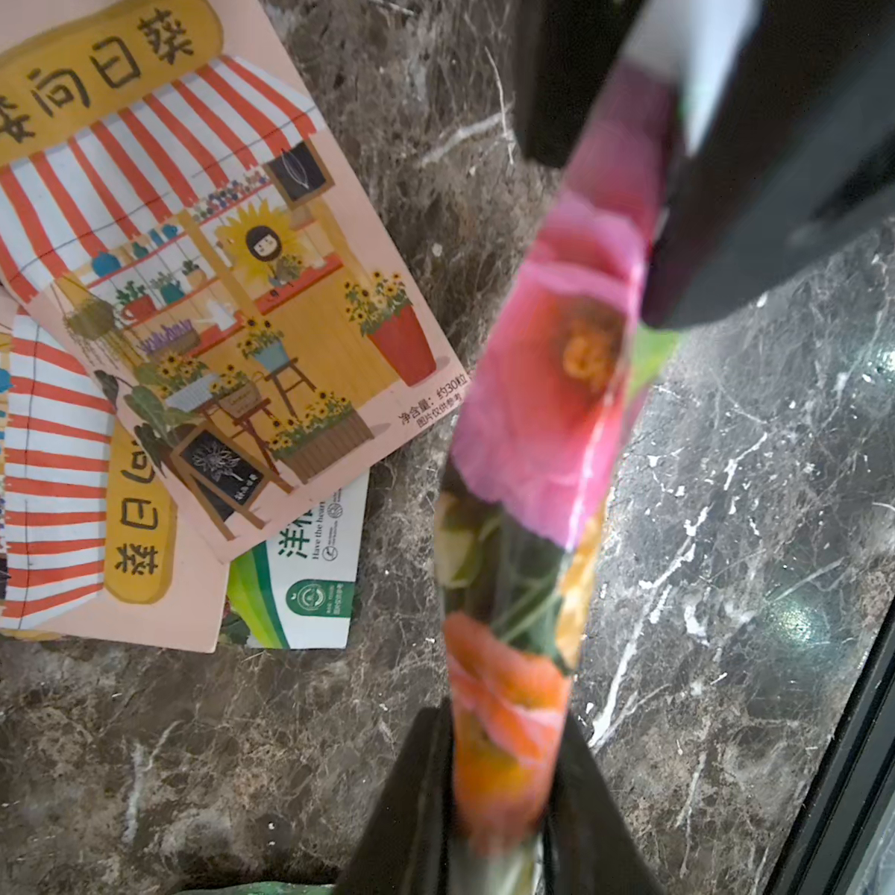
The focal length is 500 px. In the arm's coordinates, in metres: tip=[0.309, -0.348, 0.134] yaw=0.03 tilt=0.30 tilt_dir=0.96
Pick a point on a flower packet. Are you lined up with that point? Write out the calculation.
Flower packet: at (547, 371)
Going straight down, the gripper lands at: (494, 730)
Gap right in the image ≈ 0.000 m
Gap up in the image ≈ 0.066 m
Image right, in the arm's axes = (cos(yaw), sin(yaw)) = (cos(0.03), sin(0.03)) = (1.000, 0.030)
Image up, in the arm's axes = (-sin(yaw), cos(yaw)) = (-0.030, 1.000)
Move = gap right × image right + gap up × image up = 0.000 × (1.000, 0.030) + 0.066 × (-0.030, 1.000) = (-0.002, 0.066) m
New position = tip + move = (0.309, -0.348) + (-0.002, 0.066) = (0.307, -0.282) m
Distance to move = √((-0.002)² + 0.066²) = 0.066 m
Lined up (within 0.02 m)? 0.066 ≥ 0.02, so no
